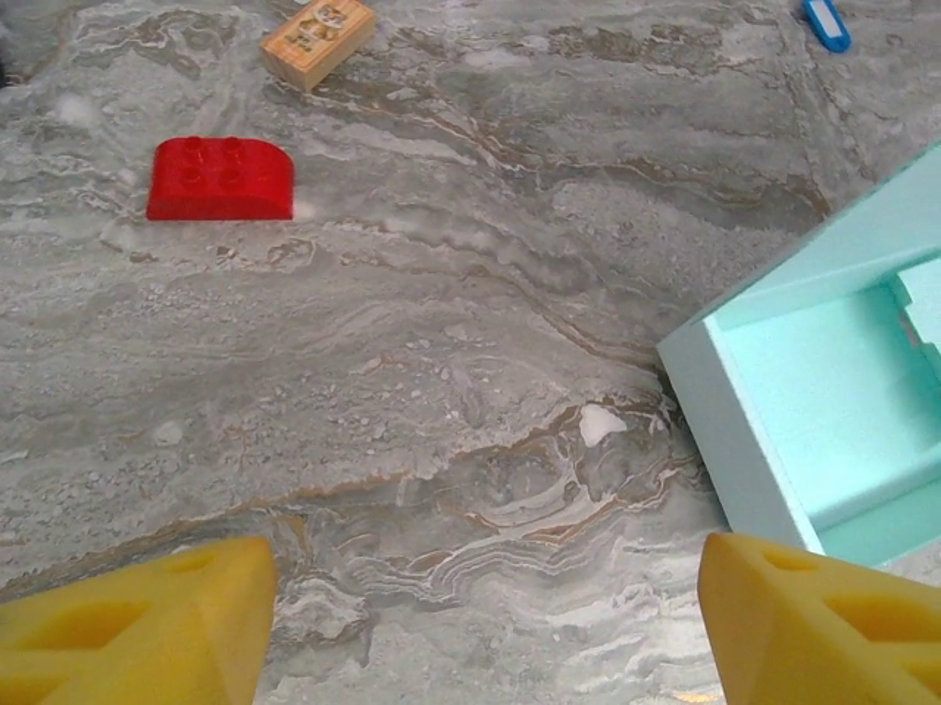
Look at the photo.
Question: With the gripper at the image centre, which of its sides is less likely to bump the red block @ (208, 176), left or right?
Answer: Right.

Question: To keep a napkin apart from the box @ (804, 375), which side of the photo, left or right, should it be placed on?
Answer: Left.

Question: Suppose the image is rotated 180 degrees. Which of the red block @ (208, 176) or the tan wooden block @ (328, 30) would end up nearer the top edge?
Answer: The red block.

